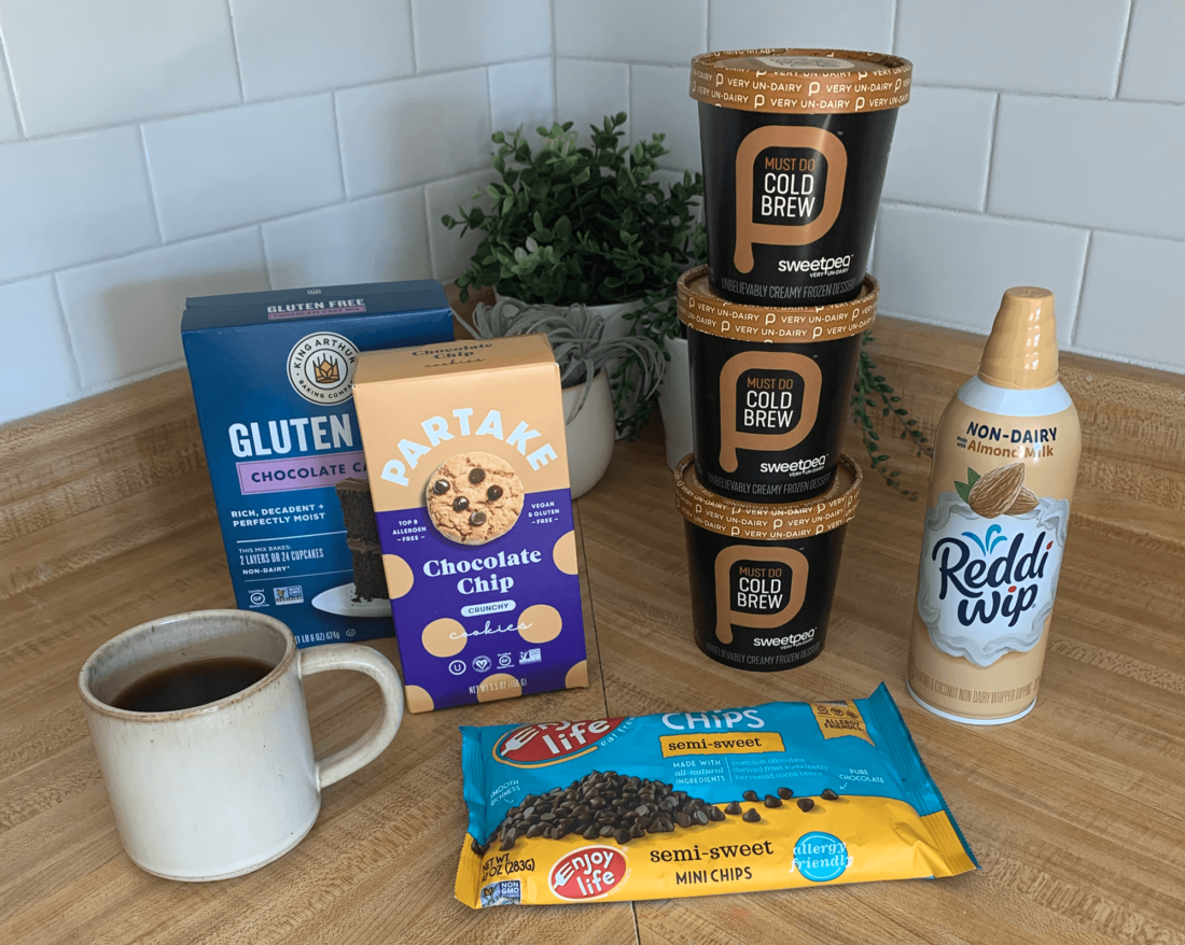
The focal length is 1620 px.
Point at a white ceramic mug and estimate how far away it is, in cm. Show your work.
Position in the image: (221, 745)
Edges: (107, 792), (393, 670)
Size in pixels = √((393 - 107)² + (792 - 670)²) = 311 px
Real size ≈ 13.1 cm
Distance from the camera = focal length · real size / size in pixels = 1620 · 13.1 / 311 = 68.2 cm
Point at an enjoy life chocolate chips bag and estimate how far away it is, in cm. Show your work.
Position in the image: (701, 804)
Edges: (471, 815), (939, 793)
Size in pixels = √((939 - 471)² + (815 - 793)²) = 469 px
Real size ≈ 20.4 cm
Distance from the camera = focal length · real size / size in pixels = 1620 · 20.4 / 469 = 70.5 cm
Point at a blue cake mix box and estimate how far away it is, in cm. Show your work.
Position in the image: (298, 443)
Edges: (298, 291), (303, 646)
Size in pixels = √((303 - 298)² + (646 - 291)²) = 355 px
Real size ≈ 17.7 cm
Distance from the camera = focal length · real size / size in pixels = 1620 · 17.7 / 355 = 80.8 cm
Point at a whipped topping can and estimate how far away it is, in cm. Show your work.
Position in the image: (997, 524)
Edges: (969, 720), (1029, 286)
Size in pixels = √((1029 - 969)² + (720 - 286)²) = 438 px
Real size ≈ 19.8 cm
Distance from the camera = focal length · real size / size in pixels = 1620 · 19.8 / 438 = 73.2 cm
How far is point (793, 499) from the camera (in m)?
0.799
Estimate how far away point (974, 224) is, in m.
0.950
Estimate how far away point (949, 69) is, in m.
0.929
